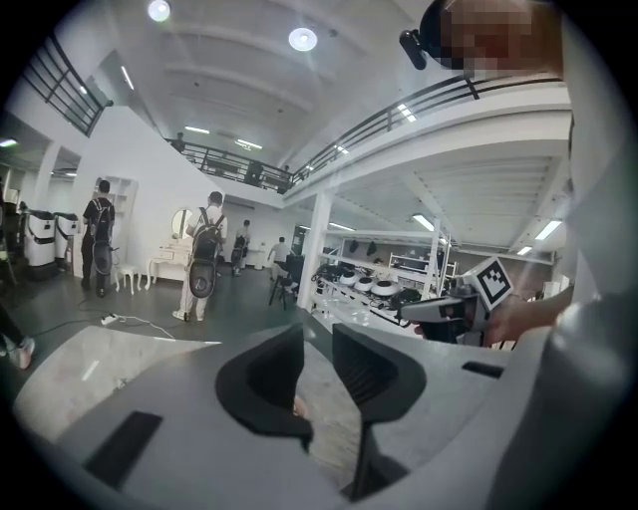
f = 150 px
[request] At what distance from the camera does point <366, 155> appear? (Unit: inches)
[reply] About 73.7 inches.
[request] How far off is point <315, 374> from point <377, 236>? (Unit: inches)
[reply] About 70.9 inches.
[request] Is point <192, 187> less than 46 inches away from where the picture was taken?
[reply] No.
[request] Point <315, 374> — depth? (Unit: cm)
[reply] About 53.3 centimetres.
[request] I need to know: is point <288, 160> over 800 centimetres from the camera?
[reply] No.
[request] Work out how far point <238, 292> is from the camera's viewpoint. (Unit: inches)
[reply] About 118.4 inches.
